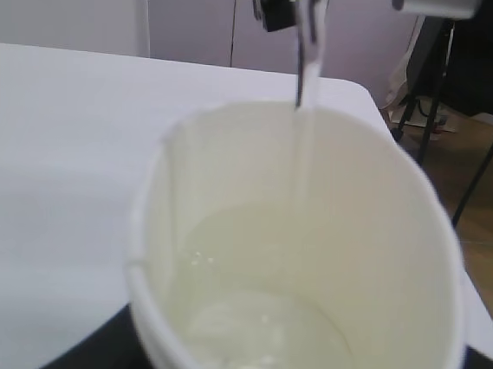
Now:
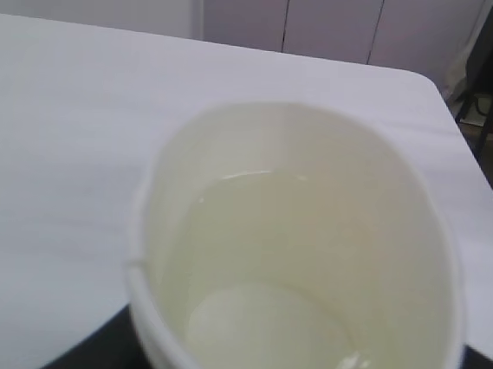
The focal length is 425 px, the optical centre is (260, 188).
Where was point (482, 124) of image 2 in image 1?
[424, 125]
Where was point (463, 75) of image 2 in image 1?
[405, 80]
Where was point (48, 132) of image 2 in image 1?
out of view
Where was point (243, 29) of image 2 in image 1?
[190, 43]
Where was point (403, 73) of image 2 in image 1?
[342, 83]
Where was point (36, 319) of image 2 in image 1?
out of view
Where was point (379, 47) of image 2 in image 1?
[325, 56]
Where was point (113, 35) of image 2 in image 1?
[50, 57]
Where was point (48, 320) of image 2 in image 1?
out of view
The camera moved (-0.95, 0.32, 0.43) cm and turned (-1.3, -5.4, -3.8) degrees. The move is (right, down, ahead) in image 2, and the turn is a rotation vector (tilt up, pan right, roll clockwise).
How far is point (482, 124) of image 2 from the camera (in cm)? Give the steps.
Match in image 1: (424, 125)
Lens distortion: small
Without the rotation = (424, 125) rotated by (1.3, 5.4, 3.8) degrees = (477, 125)
Disparity in x = 477 - 482 = -5 px, too small to triangulate
Depth by eye ≈ 187.4 cm
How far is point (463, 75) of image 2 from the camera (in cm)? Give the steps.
Match in image 1: (405, 80)
Lens distortion: small
Without the rotation = (405, 80) rotated by (1.3, 5.4, 3.8) degrees = (460, 77)
Disparity in x = 460 - 463 = -3 px, too small to triangulate
Depth by eye ≈ 156.2 cm
